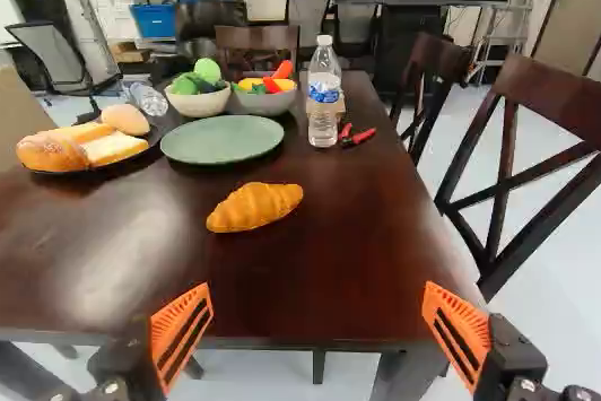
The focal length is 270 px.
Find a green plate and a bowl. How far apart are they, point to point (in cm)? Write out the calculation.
Green plate: at (232, 138), depth ≈ 58.6 cm
Bowl: at (199, 106), depth ≈ 66.6 cm
Gap across the image ≈ 15.3 cm
Depth gap = 66.6 - 58.6 = 8.0 cm
Total distance = √(gap across the image² + depth gap²) = √(15.3² + 8.0²) = 17.3 cm
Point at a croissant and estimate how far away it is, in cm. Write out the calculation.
Position in the image: (257, 203)
Edges: (206, 222), (300, 187)
Span in pixels = √((300 - 206)² + (222 - 187)²) = 100 px
Physical span ≈ 13.9 cm
Depth = focal length × physical span / span in pixels = 270 × 13.9 / 100 = 37.5 cm
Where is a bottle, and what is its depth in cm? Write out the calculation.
Position in the image: (324, 72)
Edges: (308, 91), (339, 91)
Span in pixels = 339 - 308 = 31 px
Physical span ≈ 5.7 cm
Depth = focal length × physical span / span in pixels = 270 × 5.7 / 31 = 49.6 cm
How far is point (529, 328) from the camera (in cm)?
101.3
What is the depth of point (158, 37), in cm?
300.1
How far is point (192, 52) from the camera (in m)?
2.579
